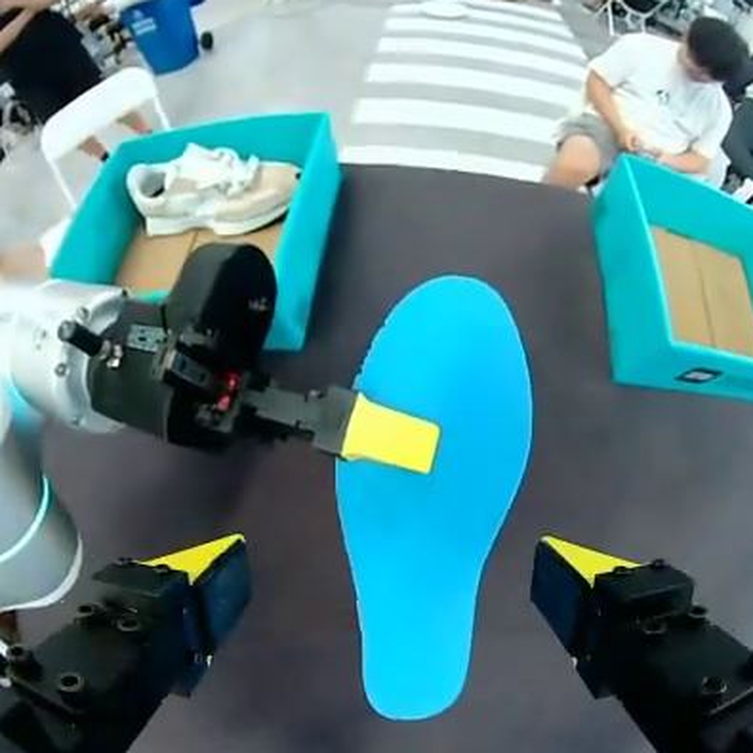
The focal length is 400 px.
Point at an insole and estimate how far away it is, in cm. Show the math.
Pixel: (433, 502)
Edges: (336, 475), (506, 516)
Apparent size = √((506 − 336)² + (516 − 475)²) = 175 px
Actual size ≈ 8.0 cm
Distance from the camera = focal length × actual size / apparent size = 400 × 8.0 / 175 = 18.3 cm
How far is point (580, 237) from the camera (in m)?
0.535
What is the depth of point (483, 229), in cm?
53.8
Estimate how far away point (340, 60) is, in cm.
175.4
